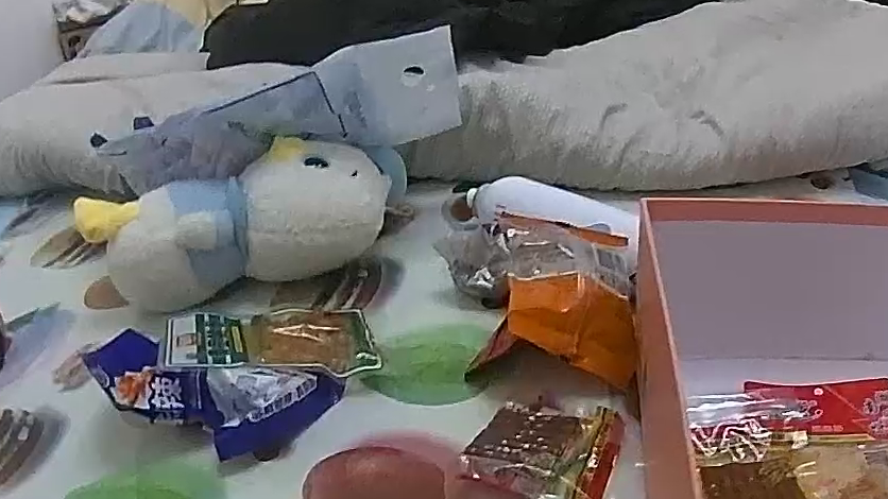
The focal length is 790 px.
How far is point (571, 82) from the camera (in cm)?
73.2
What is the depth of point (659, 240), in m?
0.462
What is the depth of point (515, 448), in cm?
44.5
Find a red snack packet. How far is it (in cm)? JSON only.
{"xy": [543, 457], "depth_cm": 43.6}
